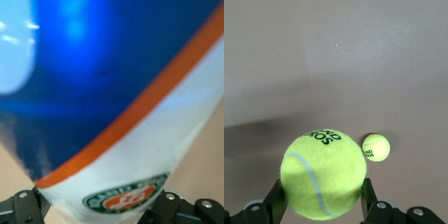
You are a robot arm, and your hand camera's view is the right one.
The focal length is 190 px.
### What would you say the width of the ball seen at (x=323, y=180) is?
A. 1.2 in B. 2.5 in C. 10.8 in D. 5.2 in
B. 2.5 in

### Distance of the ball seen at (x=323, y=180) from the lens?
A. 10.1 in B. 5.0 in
B. 5.0 in

